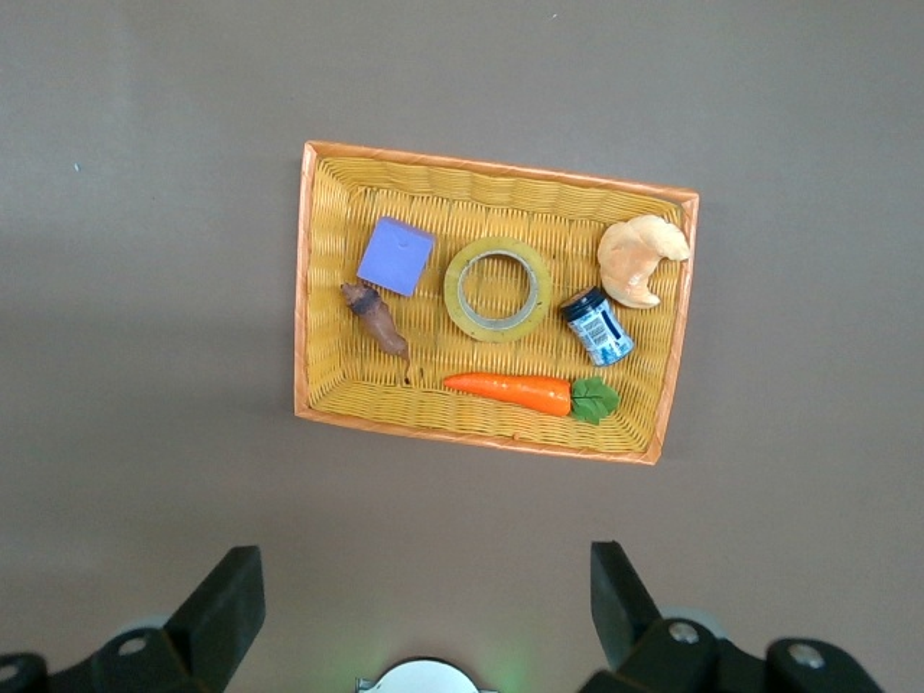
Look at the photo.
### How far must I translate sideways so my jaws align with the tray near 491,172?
4.0 centimeters to the right.

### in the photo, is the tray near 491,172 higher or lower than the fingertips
Higher.

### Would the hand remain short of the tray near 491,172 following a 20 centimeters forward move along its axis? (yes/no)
Yes.

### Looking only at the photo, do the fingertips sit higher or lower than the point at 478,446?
Lower.

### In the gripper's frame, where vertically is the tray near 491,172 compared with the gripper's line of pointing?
18.6 centimeters up.

